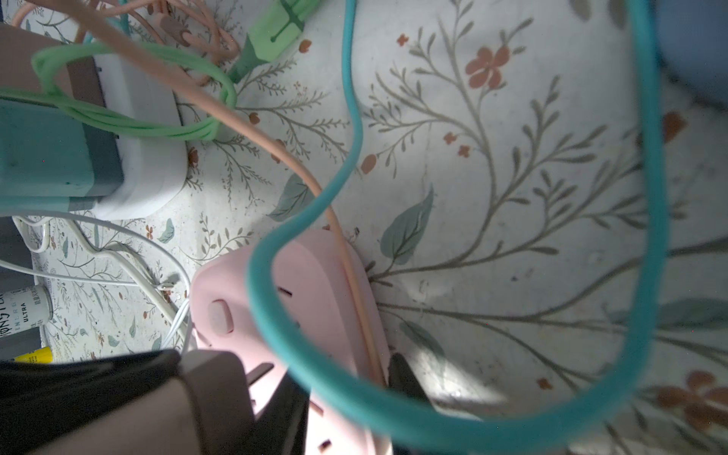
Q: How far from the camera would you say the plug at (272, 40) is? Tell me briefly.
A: Maybe 11.4 centimeters.
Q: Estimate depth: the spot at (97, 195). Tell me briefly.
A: 15.7 centimeters, roughly.
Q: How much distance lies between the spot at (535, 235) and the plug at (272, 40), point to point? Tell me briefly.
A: approx 12.9 centimeters
